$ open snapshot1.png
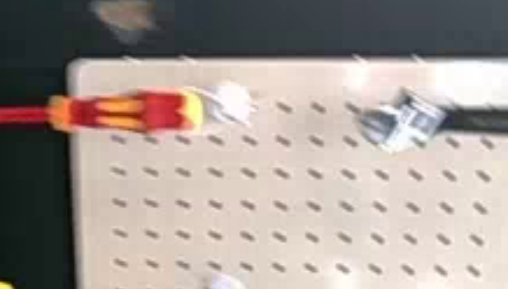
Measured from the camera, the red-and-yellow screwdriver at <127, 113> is 34.4 cm away.
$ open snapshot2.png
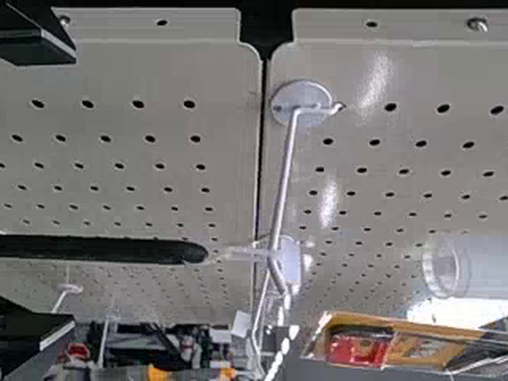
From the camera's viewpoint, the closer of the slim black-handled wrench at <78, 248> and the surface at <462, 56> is the slim black-handled wrench at <78, 248>.
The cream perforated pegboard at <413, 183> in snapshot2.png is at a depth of 25.3 cm.
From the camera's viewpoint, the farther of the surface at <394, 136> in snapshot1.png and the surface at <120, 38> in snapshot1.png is the surface at <120, 38> in snapshot1.png.
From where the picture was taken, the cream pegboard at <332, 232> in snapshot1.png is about 46.3 cm away.
